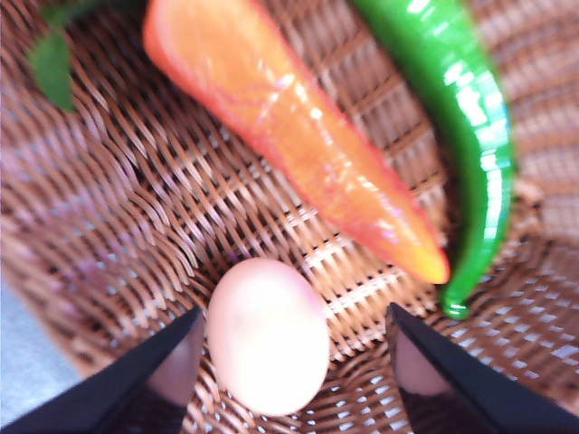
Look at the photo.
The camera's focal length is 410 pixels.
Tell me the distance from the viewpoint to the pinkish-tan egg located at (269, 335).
Approx. 14.1 centimeters.
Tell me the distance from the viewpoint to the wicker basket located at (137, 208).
Approx. 16.0 centimeters.
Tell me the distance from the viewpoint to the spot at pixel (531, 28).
Approx. 13.0 centimeters.
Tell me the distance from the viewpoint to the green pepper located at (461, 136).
Approx. 14.5 centimeters.
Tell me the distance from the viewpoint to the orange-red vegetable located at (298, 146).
Approx. 13.8 centimeters.
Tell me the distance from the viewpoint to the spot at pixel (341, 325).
Approx. 18.3 centimeters.
